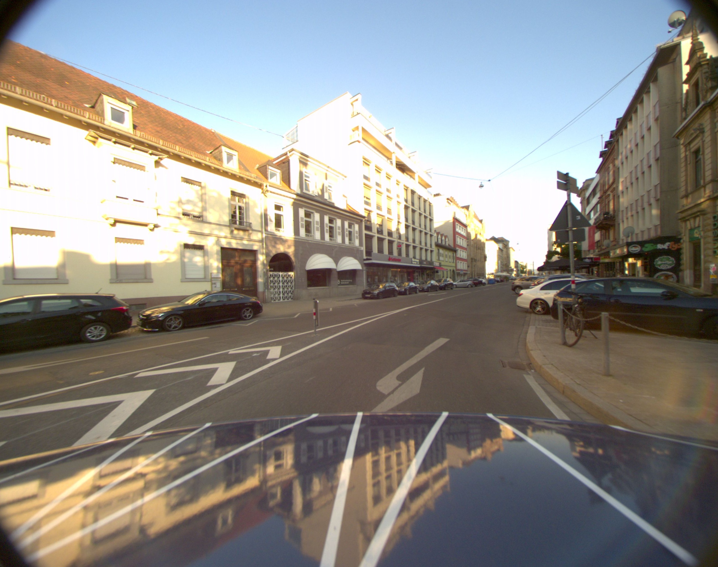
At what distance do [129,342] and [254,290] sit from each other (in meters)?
9.03

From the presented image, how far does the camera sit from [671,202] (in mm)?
16742

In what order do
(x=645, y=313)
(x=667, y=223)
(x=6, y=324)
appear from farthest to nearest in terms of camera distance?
(x=667, y=223)
(x=6, y=324)
(x=645, y=313)

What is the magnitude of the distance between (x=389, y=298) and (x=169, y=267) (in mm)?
15726

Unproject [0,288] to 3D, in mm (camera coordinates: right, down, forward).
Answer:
(-12640, 73, 8854)

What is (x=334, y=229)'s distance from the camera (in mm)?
24175

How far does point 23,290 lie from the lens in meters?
9.26

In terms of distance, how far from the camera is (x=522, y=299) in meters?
11.1

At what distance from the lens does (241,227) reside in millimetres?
16281

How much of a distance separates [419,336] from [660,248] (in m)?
20.8

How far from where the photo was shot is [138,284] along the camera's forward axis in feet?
39.0

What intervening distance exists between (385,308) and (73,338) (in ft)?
40.6

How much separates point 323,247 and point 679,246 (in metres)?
24.6

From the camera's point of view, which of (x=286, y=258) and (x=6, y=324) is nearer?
(x=6, y=324)

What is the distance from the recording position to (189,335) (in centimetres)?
901

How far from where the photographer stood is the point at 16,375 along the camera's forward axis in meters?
5.18

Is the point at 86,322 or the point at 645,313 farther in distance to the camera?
the point at 86,322

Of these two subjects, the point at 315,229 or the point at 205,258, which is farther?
the point at 315,229

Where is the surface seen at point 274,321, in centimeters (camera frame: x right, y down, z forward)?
(-388, 161, 1143)

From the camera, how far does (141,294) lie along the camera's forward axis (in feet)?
39.4

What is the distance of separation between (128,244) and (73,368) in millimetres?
8588

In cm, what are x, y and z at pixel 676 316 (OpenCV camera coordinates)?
(687, 64, 548)

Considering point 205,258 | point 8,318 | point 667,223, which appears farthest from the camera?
point 667,223
